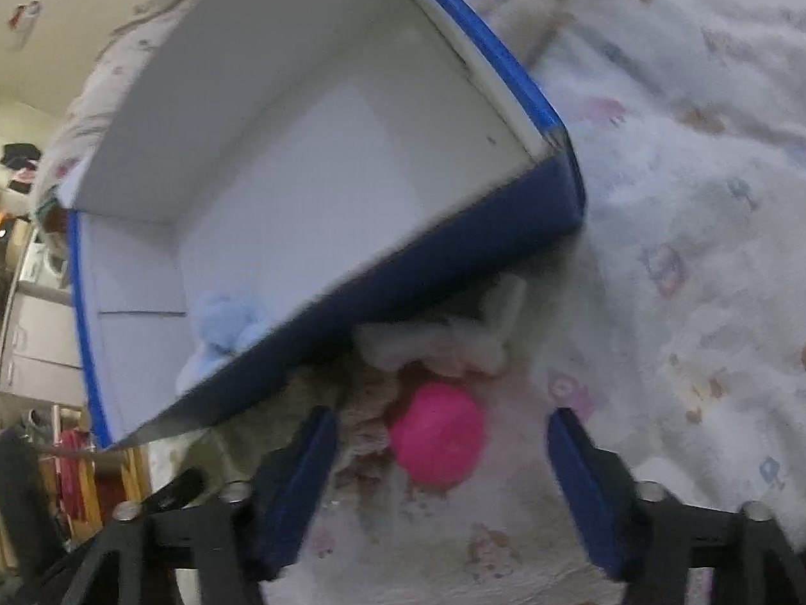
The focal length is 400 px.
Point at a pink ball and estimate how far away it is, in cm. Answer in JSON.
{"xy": [439, 434], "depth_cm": 16.4}
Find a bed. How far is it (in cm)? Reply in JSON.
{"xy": [766, 229], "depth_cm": 13.2}
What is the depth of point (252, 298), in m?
0.28
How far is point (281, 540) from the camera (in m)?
0.07
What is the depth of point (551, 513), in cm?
15.6
